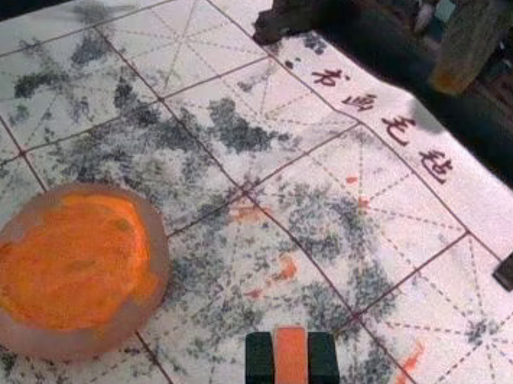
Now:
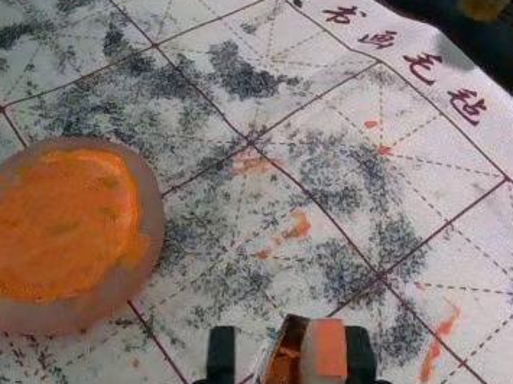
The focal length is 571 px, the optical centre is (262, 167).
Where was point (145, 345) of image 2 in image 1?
[150, 372]
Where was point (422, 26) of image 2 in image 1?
[399, 92]
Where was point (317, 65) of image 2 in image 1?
[305, 123]
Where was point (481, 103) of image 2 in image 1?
[448, 163]
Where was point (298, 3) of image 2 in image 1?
[289, 65]
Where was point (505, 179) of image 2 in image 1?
[466, 233]
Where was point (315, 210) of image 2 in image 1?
[301, 255]
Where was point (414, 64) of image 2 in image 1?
[390, 126]
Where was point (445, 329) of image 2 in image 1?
[411, 364]
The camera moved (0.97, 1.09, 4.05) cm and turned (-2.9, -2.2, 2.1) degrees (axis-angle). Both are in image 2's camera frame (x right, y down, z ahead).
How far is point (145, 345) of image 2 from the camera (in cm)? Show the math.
Match in image 1: (150, 372)
Lens distortion: small
With the camera's turn undone = (150, 372) rotated by (2.9, 2.2, -2.1) degrees = (181, 342)
Disparity in x = 181 - 145 = 36 px
Pixels from centre = 181 - 262 = -81 px
Depth = (focal length * move right - pixels from centre * move ahead) / disparity = (571 * 0.97 - (-81) * 4.05) / 36 = (553.87 - (-328.05)) / 36 = 881.92 / 36 = 24.5 cm
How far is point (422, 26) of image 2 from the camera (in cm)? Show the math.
Match in image 1: (399, 92)
Lens distortion: small
With the camera's turn undone = (399, 92) rotated by (2.9, 2.2, -2.1) degrees = (420, 56)
Disparity in y = 56 - 26 = 30 px
Pixels from centre = 56 - 167 = -111 px
Depth = (focal length * move down - pixels from centre * move ahead) / disparity = (571 * 1.09 - (-111) * 4.05) / 30 = (622.39 - (-449.55)) / 30 = 1071.94 / 30 = 35.7 cm
